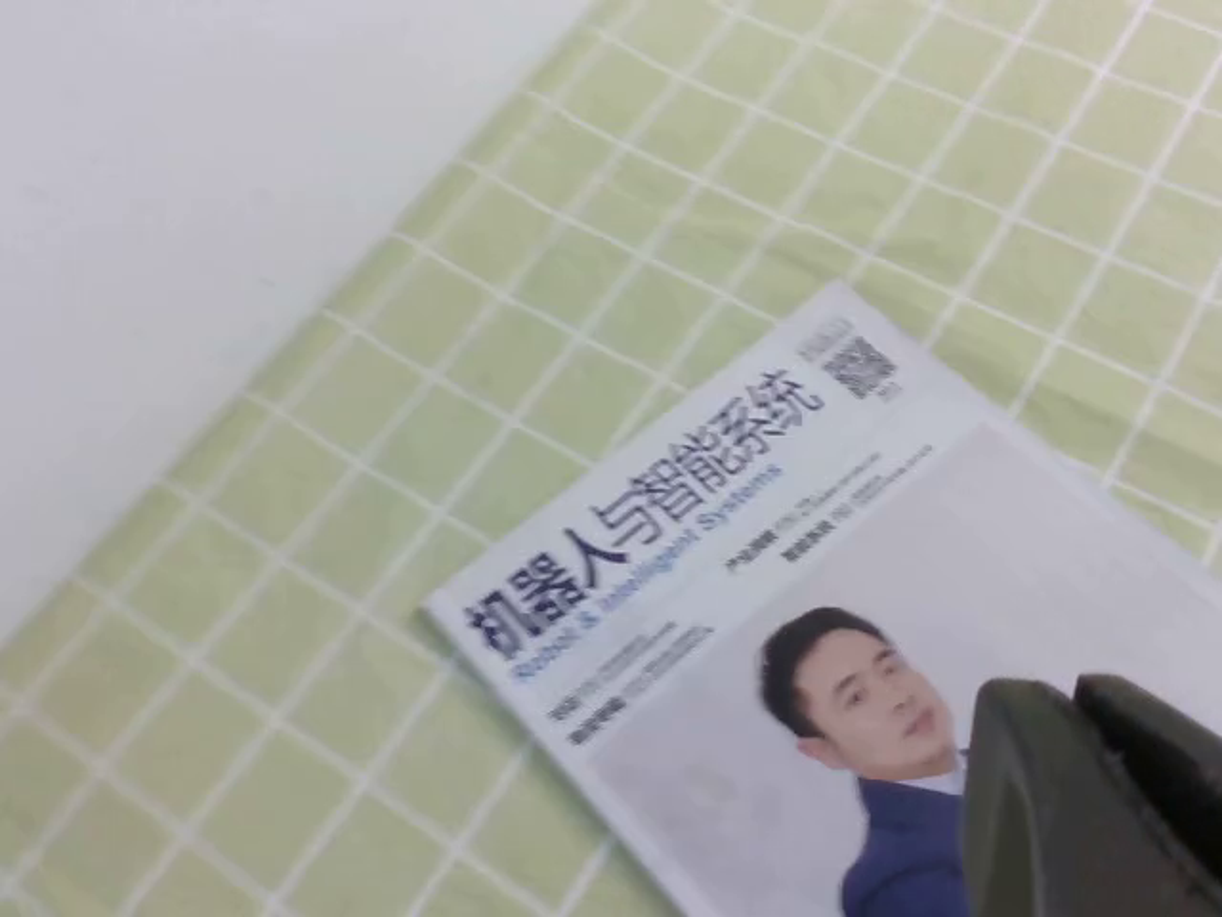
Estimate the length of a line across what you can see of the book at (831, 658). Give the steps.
Real size ≈ 22.1 cm
Endpoints: (615, 828), (1073, 469)
Size in pixels = √((1073 − 615)² + (828 − 469)²) = 582 px
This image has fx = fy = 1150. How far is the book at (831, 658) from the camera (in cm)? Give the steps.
Distance = focal length × real size / size in pixels = 1150 × 22.1 / 582 = 43.7 cm
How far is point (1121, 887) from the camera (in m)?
0.075
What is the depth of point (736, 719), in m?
0.412
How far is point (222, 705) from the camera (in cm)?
44.9
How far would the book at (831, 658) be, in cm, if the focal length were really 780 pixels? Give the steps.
Distance = focal length × real size / size in pixels = 780 × 22.1 / 582 = 29.6 cm
